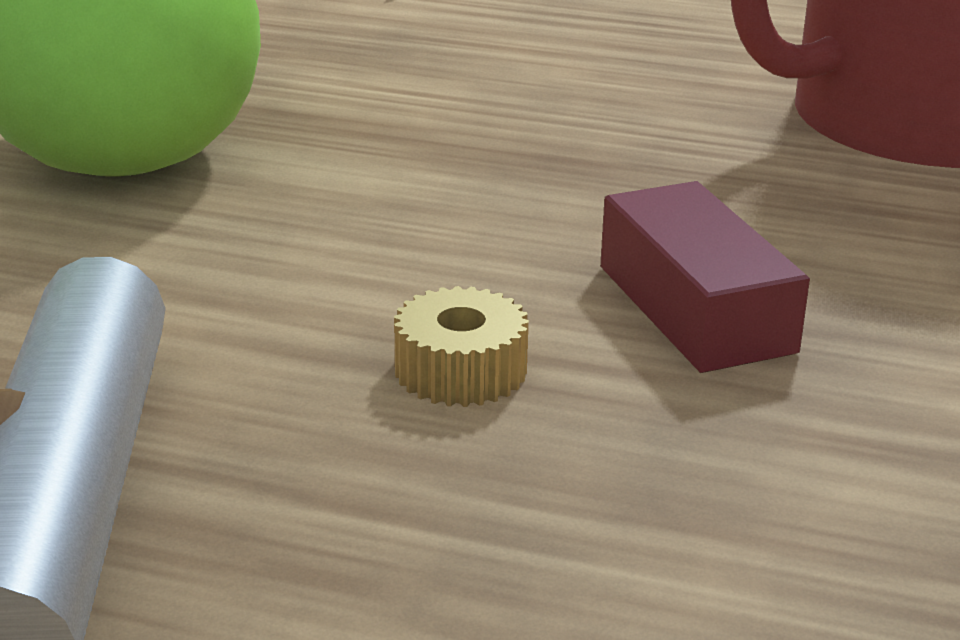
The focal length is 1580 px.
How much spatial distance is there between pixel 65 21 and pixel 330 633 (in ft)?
0.615

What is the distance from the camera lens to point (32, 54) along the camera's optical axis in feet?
1.293

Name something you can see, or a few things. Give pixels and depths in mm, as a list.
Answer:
- gear (461, 346): 338 mm

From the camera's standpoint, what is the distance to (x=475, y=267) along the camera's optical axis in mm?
397

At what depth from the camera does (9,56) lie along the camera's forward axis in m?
0.397

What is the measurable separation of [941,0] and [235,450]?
23.4cm

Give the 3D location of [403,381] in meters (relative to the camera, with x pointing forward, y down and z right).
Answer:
(0.348, 0.014, -0.017)

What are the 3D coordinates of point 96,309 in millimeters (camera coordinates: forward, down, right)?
(324, -2, -79)

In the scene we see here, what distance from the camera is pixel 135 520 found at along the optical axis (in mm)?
306

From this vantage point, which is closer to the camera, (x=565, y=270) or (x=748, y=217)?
(x=565, y=270)

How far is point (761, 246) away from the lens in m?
0.364

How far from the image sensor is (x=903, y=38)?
1.442ft

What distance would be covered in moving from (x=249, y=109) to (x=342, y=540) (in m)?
0.214

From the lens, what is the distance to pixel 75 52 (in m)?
0.393

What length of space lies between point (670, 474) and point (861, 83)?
0.589ft

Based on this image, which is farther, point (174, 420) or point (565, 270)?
point (565, 270)

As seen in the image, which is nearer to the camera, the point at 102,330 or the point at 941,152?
the point at 102,330

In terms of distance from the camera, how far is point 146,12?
0.395m
